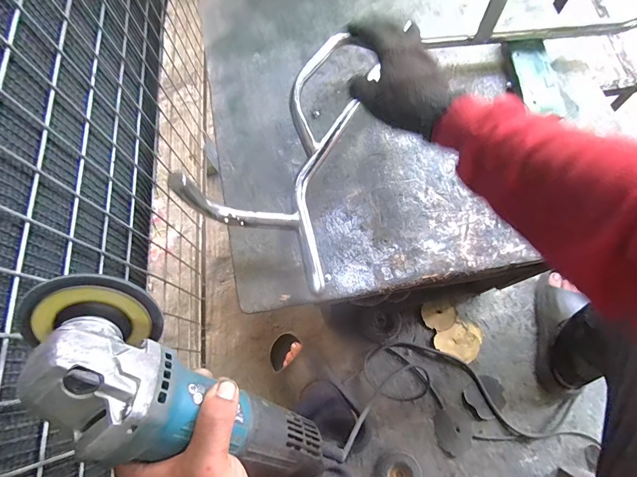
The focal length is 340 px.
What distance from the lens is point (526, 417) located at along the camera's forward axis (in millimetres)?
777

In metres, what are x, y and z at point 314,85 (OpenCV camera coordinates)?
(-0.006, -0.250, 0.561)

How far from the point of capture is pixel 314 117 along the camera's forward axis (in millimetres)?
543

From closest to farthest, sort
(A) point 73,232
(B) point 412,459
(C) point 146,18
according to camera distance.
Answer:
(A) point 73,232 → (C) point 146,18 → (B) point 412,459

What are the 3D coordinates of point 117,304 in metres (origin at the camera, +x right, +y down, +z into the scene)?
(-0.146, 0.048, 0.251)

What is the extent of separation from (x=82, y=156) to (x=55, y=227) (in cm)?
10.7

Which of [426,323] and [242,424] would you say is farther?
[426,323]

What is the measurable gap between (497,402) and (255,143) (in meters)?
0.773

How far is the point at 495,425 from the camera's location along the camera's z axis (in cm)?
77.5

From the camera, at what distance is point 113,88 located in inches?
20.92

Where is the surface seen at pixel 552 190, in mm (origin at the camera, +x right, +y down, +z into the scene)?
(197, -41, 290)

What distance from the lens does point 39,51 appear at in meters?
0.395

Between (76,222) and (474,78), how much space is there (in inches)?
23.90

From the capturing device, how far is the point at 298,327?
0.867 meters

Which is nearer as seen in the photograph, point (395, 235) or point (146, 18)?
point (395, 235)

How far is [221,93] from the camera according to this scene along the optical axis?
569mm

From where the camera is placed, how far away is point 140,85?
618 mm

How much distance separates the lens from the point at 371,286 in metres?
0.459

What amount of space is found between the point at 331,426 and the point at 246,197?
17.05 inches

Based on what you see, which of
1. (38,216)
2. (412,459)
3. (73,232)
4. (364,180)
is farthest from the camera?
(412,459)

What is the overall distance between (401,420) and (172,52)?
99.3 centimetres

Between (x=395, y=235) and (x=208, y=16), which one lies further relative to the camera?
(x=208, y=16)

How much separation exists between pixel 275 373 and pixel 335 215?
0.465 m
